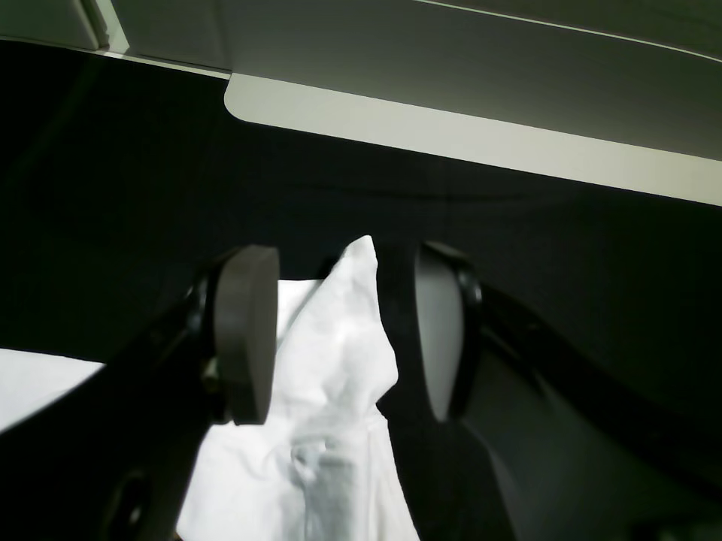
Q1. Between the t-shirt seen at (343, 354) and the pale strip seen at (494, 146), what's closest to the camera?
A1. the t-shirt

Q2. Measured from the camera, is the spot at pixel (399, 121) farther than the spot at pixel (483, 326)?
A2. yes

Q3. How far is the pale strip seen at (494, 146) from the t-shirt seen at (343, 354)?
A3. approx. 25.7 centimetres

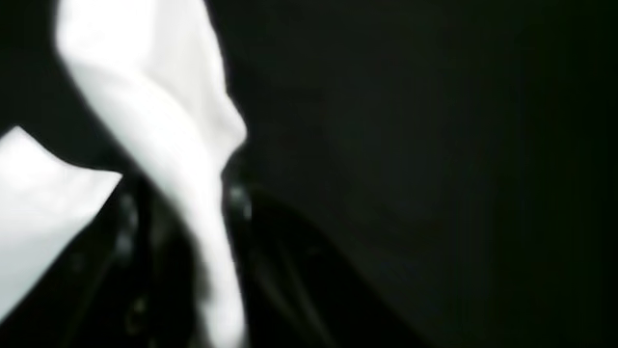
Q4. Between the spot at pixel (492, 30) and the spot at pixel (384, 277), what's closest to the camera?
A4. the spot at pixel (384, 277)

Q5. Measured from the camera, is the spot at pixel (446, 243) farther than the spot at pixel (73, 115)?
A5. yes

Q6. How far is the spot at pixel (492, 30) from the spot at pixel (382, 13)?
A6. approx. 8.3 centimetres

